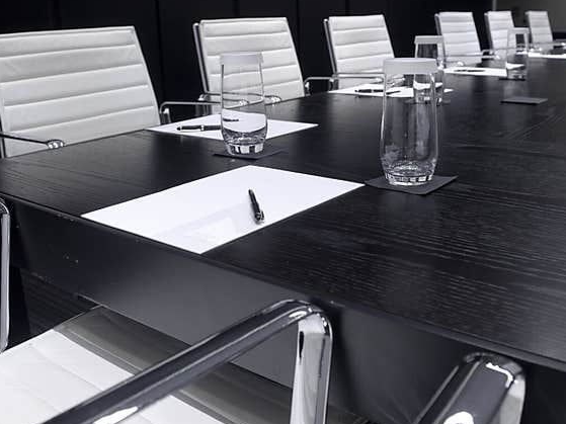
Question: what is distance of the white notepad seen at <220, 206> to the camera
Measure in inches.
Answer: Approximately 45.8 inches.

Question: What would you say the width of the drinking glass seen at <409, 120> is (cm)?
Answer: Approximately 7.0 centimeters.

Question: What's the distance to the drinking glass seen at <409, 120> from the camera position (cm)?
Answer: Approximately 118.1 centimeters.

